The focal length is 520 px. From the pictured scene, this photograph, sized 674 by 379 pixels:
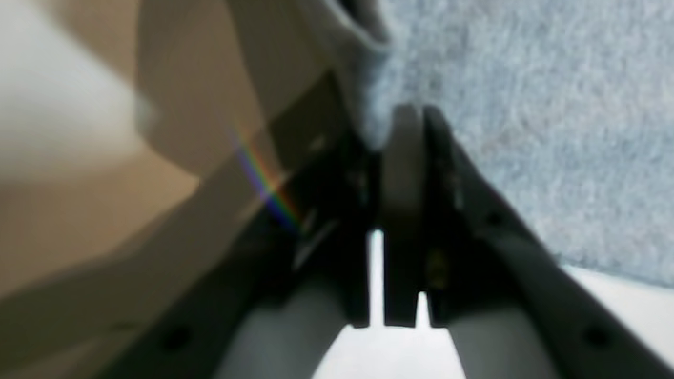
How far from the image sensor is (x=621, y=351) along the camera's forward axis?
59 mm

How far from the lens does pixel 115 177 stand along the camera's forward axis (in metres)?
0.12

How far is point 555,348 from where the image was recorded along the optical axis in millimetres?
61

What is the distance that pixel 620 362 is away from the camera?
58 millimetres

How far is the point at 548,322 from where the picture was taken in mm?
64

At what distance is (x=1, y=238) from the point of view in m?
0.11

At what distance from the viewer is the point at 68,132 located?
11.1 centimetres
